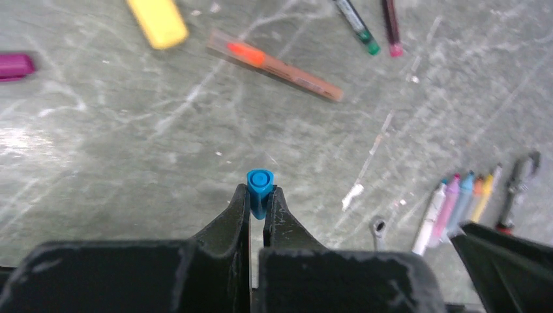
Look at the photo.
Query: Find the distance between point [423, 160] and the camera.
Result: 32.6 centimeters.
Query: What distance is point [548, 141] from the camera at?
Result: 44.2 centimeters.
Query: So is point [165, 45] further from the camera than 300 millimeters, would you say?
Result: No.
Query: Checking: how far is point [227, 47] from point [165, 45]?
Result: 4.0 centimeters.
